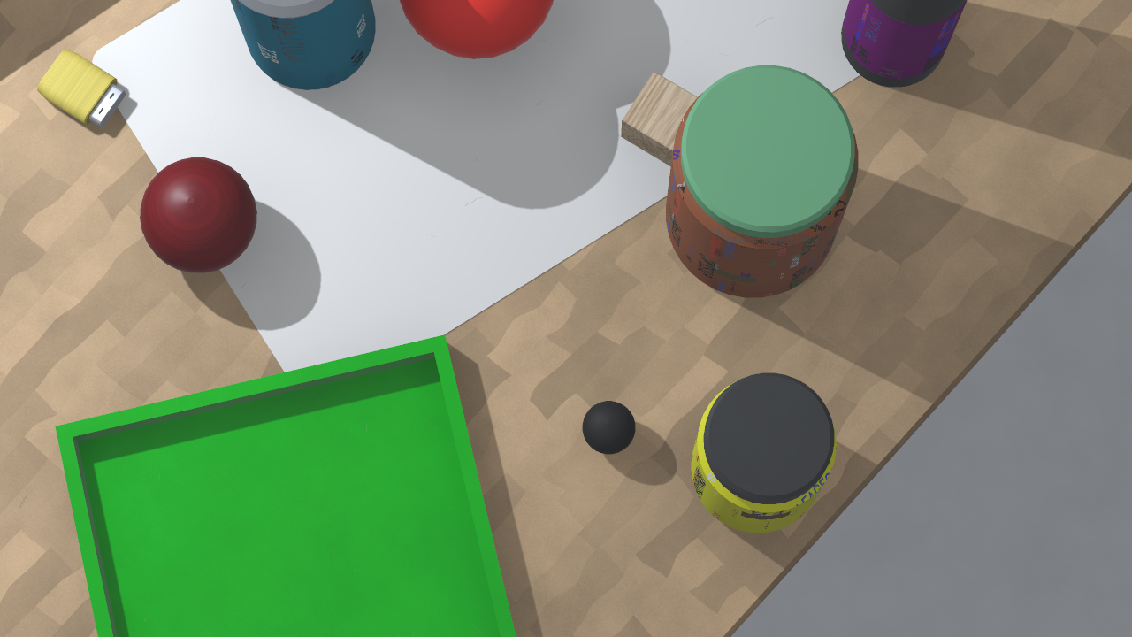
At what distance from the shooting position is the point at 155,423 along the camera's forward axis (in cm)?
135.5

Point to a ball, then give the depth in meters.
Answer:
[198,215], 1.323 meters

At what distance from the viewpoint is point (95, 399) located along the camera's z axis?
1362 millimetres

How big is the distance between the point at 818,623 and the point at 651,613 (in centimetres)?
94.7

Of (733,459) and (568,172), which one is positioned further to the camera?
(568,172)

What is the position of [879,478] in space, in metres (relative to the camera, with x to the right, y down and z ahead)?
(0.260, 0.132, 2.290)

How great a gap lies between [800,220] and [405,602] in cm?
27.3

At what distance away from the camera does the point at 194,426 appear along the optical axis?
1.36 m

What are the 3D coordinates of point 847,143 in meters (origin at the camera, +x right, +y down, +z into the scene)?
(0.128, -0.079, 1.256)

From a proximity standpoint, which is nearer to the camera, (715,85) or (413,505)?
(715,85)

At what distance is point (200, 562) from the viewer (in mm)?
1341

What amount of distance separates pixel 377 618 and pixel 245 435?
11.1cm

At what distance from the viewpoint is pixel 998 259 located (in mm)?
1375

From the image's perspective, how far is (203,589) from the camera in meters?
1.34

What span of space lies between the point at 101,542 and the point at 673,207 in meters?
0.32

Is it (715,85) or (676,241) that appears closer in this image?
(715,85)

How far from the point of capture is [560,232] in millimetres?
1379

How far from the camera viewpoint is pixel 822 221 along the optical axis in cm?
126.6
